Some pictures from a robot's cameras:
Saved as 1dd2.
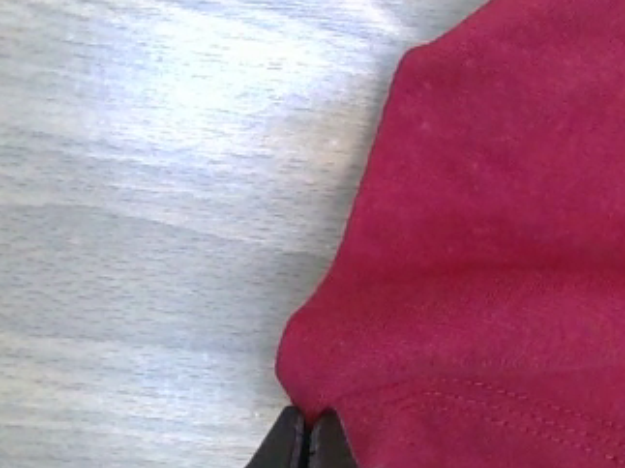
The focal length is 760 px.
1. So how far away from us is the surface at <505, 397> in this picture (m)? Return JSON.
{"value_m": 0.175}
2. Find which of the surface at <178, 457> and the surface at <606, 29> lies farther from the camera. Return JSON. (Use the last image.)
{"value": "surface at <178, 457>"}
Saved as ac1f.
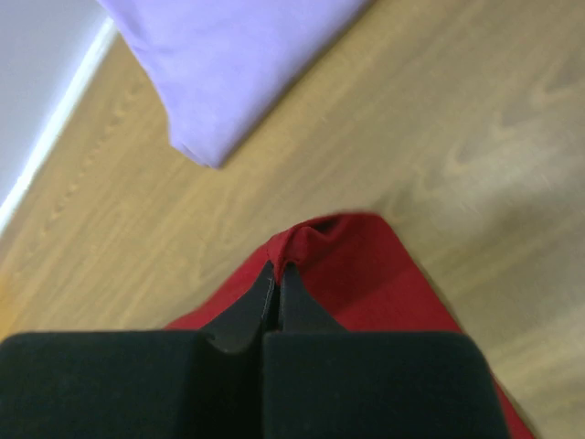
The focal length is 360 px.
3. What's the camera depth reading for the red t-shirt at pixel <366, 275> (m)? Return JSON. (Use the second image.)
{"value_m": 0.213}
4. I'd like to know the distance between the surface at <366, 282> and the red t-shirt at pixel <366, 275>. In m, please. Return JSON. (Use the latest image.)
{"value_m": 0.004}
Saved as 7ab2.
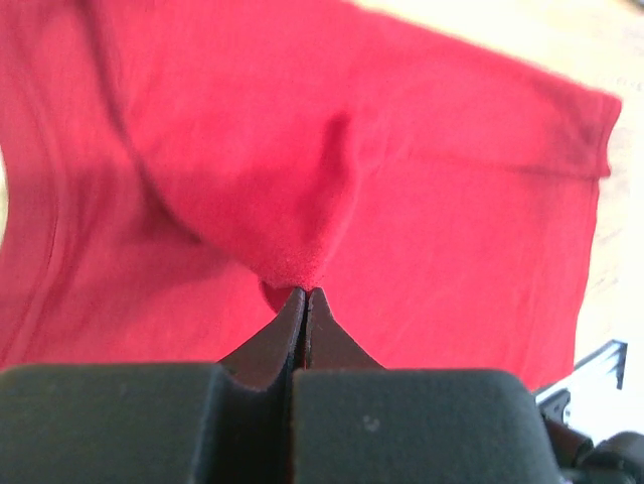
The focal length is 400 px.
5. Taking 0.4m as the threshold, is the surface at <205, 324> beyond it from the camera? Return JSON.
{"value": false}
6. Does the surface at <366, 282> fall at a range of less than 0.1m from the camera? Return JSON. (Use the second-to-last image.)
{"value": false}
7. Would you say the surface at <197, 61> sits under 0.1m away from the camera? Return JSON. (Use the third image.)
{"value": false}
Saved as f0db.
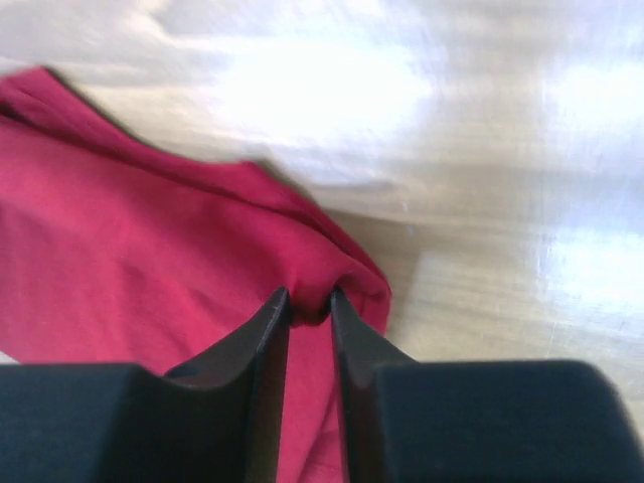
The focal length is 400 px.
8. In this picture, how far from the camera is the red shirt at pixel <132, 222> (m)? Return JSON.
{"value_m": 0.196}
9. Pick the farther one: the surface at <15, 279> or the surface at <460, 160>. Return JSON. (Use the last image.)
{"value": "surface at <15, 279>"}
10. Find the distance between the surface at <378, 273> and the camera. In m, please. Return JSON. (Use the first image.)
{"value_m": 0.176}
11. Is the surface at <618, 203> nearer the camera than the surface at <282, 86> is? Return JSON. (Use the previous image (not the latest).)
{"value": false}
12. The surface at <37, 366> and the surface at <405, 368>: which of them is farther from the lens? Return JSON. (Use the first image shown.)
{"value": "surface at <37, 366>"}
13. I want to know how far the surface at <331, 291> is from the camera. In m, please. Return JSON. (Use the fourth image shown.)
{"value_m": 0.152}
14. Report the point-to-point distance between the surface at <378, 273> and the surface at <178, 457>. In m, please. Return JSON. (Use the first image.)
{"value_m": 0.073}
